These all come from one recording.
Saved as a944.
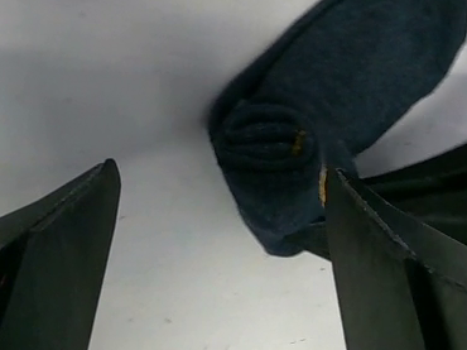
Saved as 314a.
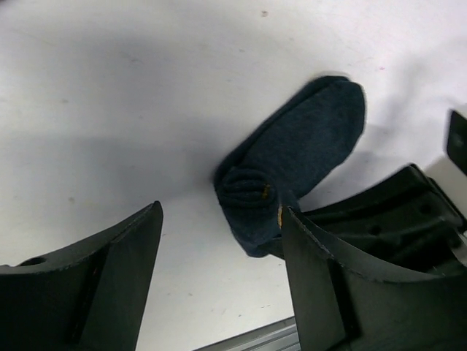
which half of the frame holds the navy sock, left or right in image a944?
right
